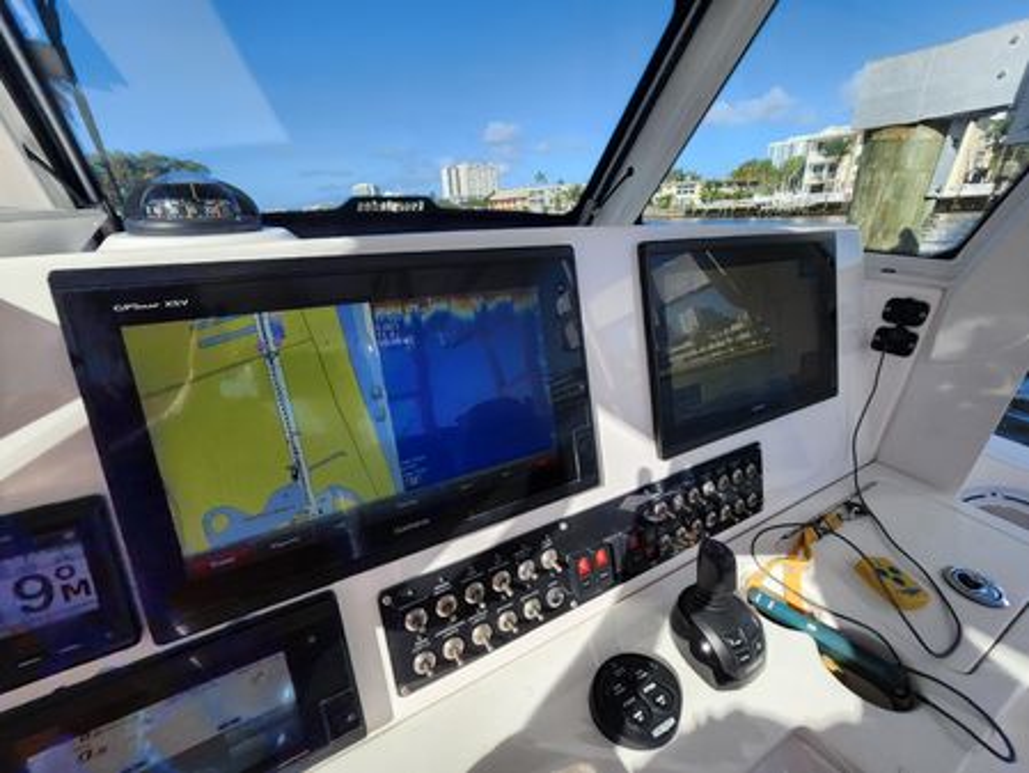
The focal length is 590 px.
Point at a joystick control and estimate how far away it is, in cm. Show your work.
Position in the image: (718, 622)
Endpoints: (704, 540), (729, 689)
Span in the image = sqrt((729 - 704)^2 + (689 - 540)^2) = 151 px
Actual span: about 12.8 cm
Distance = focal length * actual span / span in the image = 590 * 12.8 / 151 = 50.0 cm
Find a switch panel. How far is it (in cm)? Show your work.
Position in the image: (558, 567)
Endpoints: (388, 645), (759, 471)
Span in the image = sqrt((759 - 388)^2 + (645 - 471)^2) = 410 px
Actual span: about 36.5 cm
Distance = focal length * actual span / span in the image = 590 * 36.5 / 410 = 52.5 cm
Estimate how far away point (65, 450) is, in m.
0.370
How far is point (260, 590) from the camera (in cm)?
41.8
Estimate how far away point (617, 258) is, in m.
0.553
